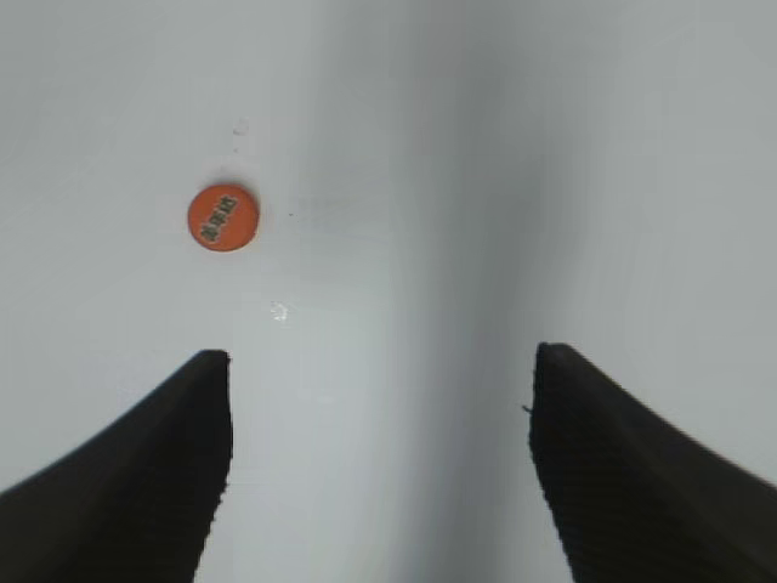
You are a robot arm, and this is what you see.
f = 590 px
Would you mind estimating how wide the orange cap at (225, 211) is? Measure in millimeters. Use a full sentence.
The real-world width of the orange cap at (225, 211) is close to 29 millimeters.
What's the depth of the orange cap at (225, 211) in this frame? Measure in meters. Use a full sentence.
Relative to the camera, the orange cap at (225, 211) sits at a depth of 0.250 meters.
